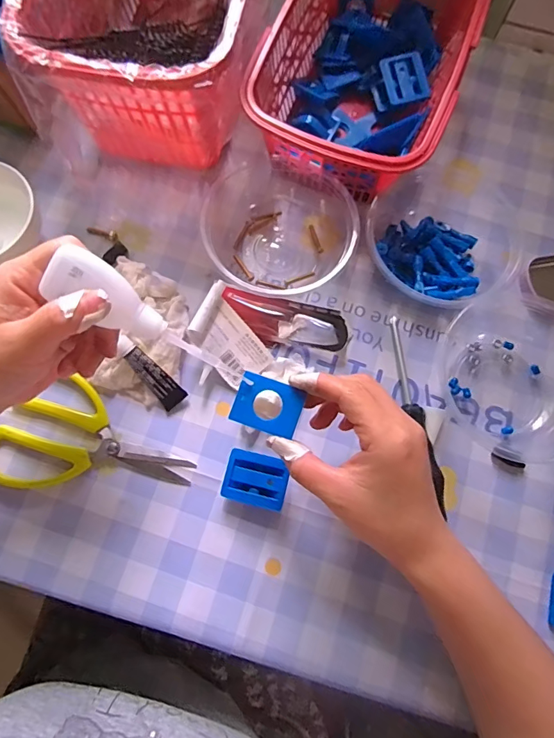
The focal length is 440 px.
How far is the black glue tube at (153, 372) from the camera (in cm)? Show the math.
Opposite edges: (117, 343), (179, 405)
Actual size ≈ 6.5 cm
Size in the image = √((179 − 117)² + (405 − 343)²) = 88 px
Distance from the camera = focal length × actual size / size in the image = 440 × 6.5 / 88 = 32.5 cm
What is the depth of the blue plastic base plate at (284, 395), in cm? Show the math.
Opposite edges: (236, 394), (299, 417)
Actual size ≈ 4.2 cm
Size in the image = √((299 − 236)² + (417 − 394)²) = 67 px
Distance from the camera = focal length × actual size / size in the image = 440 × 4.2 / 67 = 27.6 cm
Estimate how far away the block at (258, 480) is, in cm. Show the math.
Opposite edges: (225, 472), (287, 487)
Actual size ≈ 4.6 cm
Size in the image = √((287 − 225)² + (487 − 472)²) = 64 px
Distance from the camera = focal length × actual size / size in the image = 440 × 4.6 / 64 = 31.6 cm
